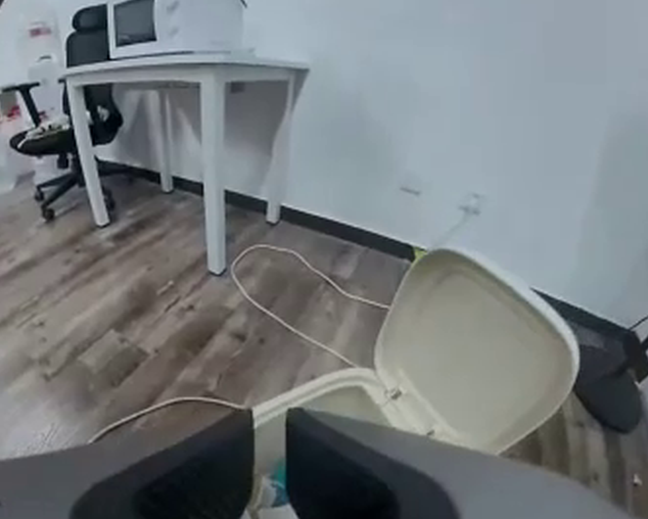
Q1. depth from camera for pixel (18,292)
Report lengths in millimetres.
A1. Approx. 821 millimetres

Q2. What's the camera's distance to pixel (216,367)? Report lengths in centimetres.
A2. Approx. 81.5 centimetres

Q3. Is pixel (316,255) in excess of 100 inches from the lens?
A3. No

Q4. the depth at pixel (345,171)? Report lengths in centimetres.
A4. Approx. 137.2 centimetres

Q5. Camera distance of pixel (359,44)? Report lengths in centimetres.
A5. Approx. 107.2 centimetres

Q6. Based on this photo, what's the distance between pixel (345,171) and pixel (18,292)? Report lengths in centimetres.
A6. Approx. 154.1 centimetres

